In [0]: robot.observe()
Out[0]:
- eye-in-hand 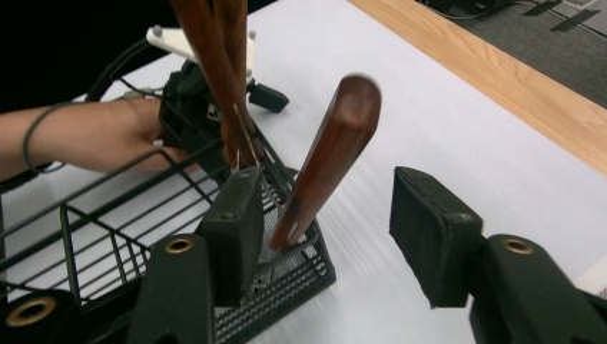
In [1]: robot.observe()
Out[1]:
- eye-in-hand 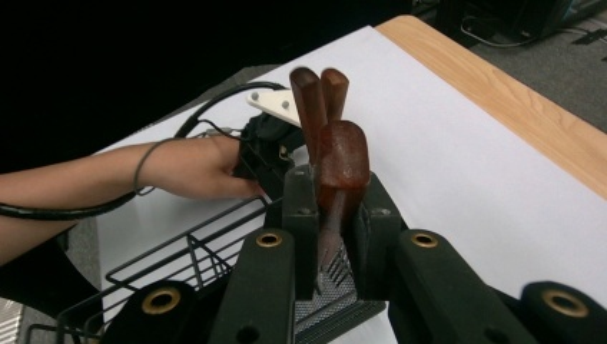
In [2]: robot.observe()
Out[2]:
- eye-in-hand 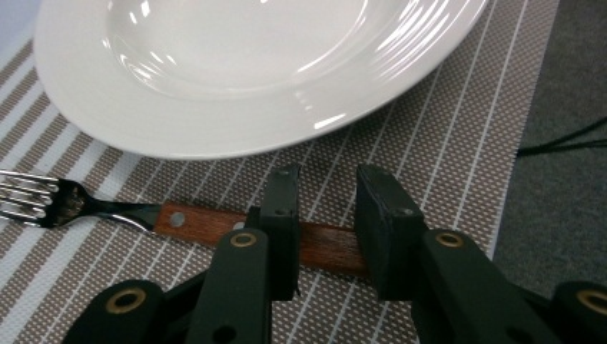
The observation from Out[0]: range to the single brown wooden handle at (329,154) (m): 0.082
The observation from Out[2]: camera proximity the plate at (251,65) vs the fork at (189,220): fork
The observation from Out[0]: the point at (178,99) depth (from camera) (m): 0.245
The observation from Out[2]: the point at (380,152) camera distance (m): 0.131
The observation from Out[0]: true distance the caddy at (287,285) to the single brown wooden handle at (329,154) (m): 0.178
